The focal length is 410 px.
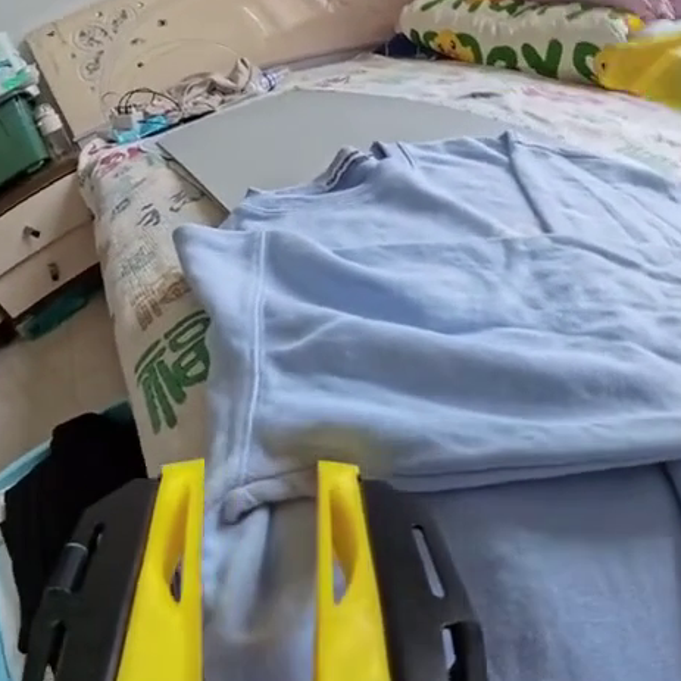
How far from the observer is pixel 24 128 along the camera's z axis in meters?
1.511

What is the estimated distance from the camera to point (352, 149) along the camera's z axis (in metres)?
0.560

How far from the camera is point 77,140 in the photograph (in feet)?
6.168

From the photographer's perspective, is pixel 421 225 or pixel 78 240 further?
pixel 78 240

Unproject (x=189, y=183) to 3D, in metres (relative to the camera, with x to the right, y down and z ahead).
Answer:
(-0.304, -0.351, 0.837)

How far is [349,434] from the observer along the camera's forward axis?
0.222m

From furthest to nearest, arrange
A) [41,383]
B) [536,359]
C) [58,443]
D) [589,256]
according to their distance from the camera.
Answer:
[41,383] > [58,443] > [589,256] > [536,359]

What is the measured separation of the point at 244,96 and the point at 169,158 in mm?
843

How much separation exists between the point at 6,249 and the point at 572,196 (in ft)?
6.531

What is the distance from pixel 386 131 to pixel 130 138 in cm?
128.3

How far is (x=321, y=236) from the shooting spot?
452 millimetres

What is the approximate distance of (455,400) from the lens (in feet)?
0.809

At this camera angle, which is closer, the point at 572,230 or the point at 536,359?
the point at 536,359

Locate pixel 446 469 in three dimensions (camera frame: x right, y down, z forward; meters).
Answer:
(0.055, 0.062, 0.200)

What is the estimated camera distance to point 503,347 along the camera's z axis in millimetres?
258

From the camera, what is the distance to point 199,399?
1.045 feet

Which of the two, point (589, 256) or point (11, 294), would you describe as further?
point (11, 294)

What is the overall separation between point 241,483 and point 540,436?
0.163m

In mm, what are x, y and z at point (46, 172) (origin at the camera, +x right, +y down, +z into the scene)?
(-1295, -886, 1586)

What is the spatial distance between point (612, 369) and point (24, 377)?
1.985 meters

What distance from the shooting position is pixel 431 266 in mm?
368

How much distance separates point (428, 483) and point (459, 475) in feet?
0.054

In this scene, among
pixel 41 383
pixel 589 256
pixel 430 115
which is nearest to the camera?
pixel 589 256
